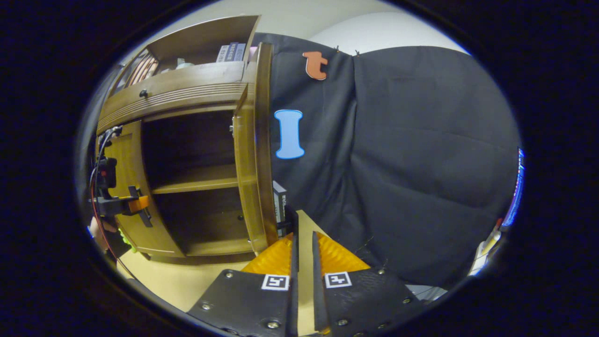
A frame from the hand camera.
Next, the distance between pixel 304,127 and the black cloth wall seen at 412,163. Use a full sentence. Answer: The actual distance between pixel 304,127 and the black cloth wall seen at 412,163 is close to 24.9 inches.
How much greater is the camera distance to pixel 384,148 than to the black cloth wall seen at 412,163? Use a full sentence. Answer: With the black cloth wall seen at 412,163 set to zero depth, pixel 384,148 sits at 5.2 inches.
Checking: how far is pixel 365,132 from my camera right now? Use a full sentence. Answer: By my estimate, pixel 365,132 is 32.0 inches from the camera.
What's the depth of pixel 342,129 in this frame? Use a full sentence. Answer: By my estimate, pixel 342,129 is 35.5 inches from the camera.
